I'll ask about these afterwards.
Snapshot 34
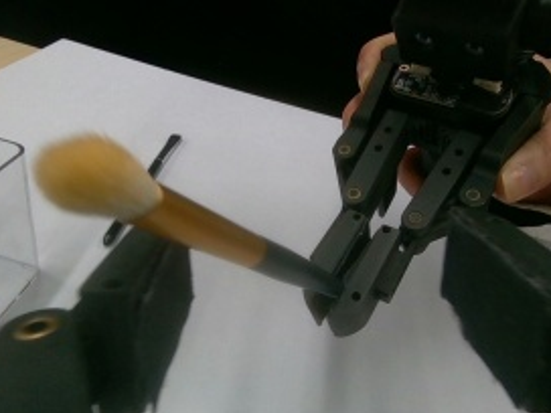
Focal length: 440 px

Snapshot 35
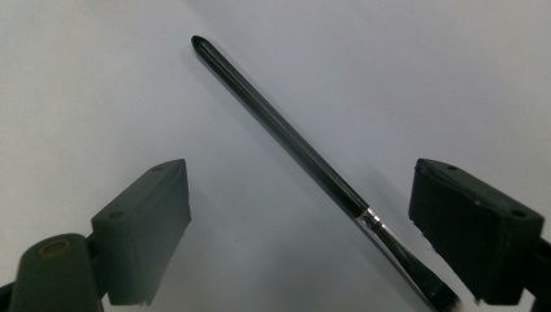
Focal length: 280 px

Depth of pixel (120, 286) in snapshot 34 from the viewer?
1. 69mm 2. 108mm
1.
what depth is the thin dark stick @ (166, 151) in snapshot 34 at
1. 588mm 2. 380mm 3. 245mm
2.
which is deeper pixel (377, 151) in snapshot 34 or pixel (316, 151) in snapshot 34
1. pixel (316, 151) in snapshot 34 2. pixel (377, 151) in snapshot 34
1.
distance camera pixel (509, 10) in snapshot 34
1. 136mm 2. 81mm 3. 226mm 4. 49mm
1.
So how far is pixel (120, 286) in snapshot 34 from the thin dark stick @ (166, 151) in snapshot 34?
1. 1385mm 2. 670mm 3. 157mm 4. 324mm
4.
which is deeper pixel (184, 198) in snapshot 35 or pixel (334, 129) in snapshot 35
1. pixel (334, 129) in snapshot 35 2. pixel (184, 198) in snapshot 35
1.
